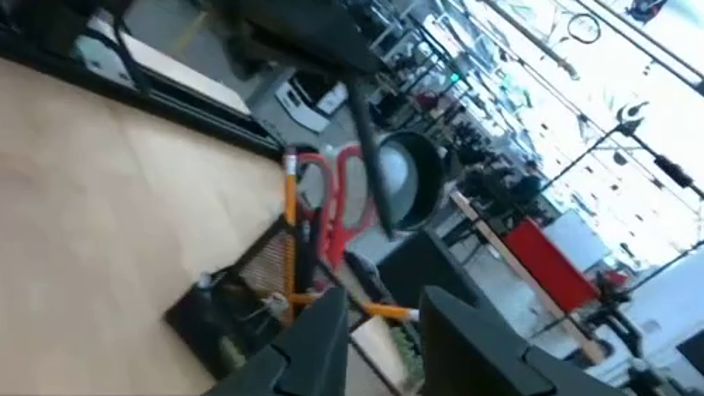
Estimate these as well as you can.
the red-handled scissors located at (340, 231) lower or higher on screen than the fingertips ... higher
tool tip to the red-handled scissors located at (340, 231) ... 26 centimeters
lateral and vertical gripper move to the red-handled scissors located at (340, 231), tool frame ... left by 1 centimeter, down by 8 centimeters
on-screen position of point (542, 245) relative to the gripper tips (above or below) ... above
